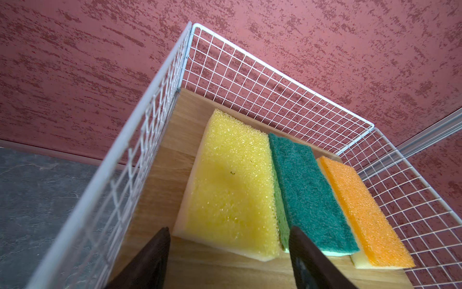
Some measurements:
### With the origin at the green sponge @ x=307, y=190 and x increasing to the left in the image, is the yellow sponge @ x=225, y=180's x coordinate negative or positive? Return JSON.
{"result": "positive"}

### If you're looking at the orange sponge @ x=357, y=207 in the image and want to look at the yellow sponge @ x=225, y=180 next, which way do you shift your gaze, right or left? Return JSON.
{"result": "left"}

### If a depth map placed the yellow sponge @ x=225, y=180 at the distance where the orange sponge @ x=357, y=207 really is, would the mapped distance for the yellow sponge @ x=225, y=180 be too high or too low? Return JSON.
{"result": "too high"}

### Should a person facing the camera turn right to look at the green sponge @ x=307, y=190? Return JSON.
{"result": "no"}

### With equal real widths, which would appear narrower in the image: the orange sponge @ x=357, y=207 or the yellow sponge @ x=225, y=180? Return JSON.
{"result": "the orange sponge"}

